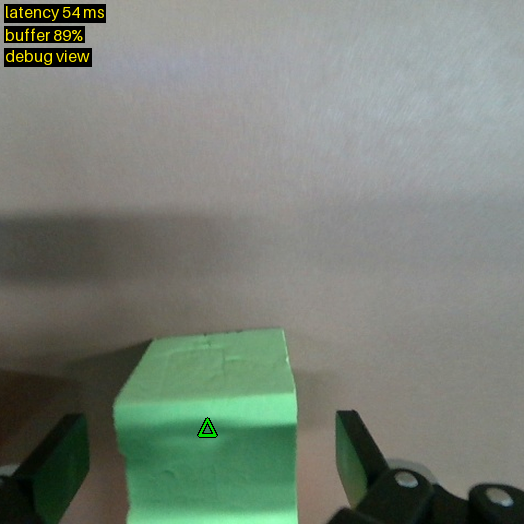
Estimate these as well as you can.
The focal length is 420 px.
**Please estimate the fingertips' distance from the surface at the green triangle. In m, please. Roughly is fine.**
about 0.04 metres

